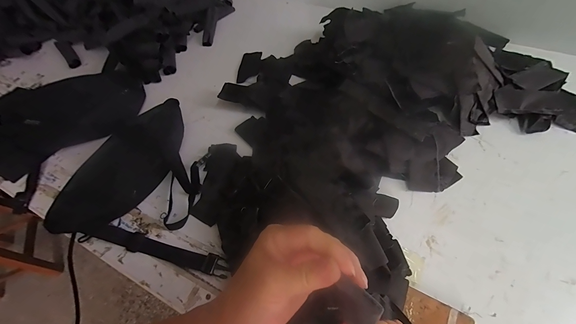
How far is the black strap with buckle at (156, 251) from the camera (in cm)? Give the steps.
Edge pixels: (88, 231), (229, 270)
Real span ≈ 24.3 cm
Span in pixels = √((229 − 88)² + (270 − 231)²) = 146 px
Focal length ≈ 250 px
Distance from the camera = focal length × real span ÷ span in pixels = 250 × 24.3 ÷ 146 = 41.6 cm
